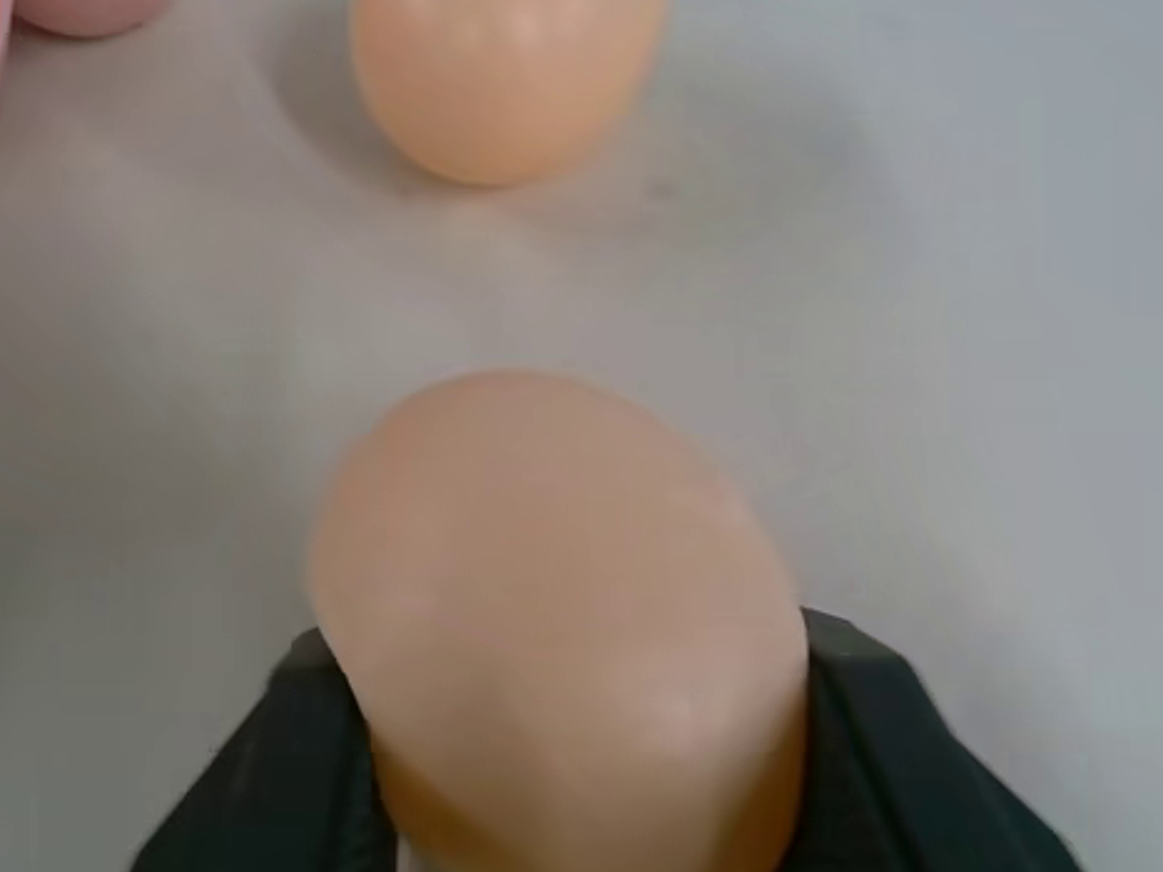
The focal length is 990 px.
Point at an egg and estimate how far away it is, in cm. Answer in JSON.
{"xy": [566, 641], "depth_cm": 6.9}
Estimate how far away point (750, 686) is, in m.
0.072
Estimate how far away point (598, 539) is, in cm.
7.3
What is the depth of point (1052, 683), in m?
0.109
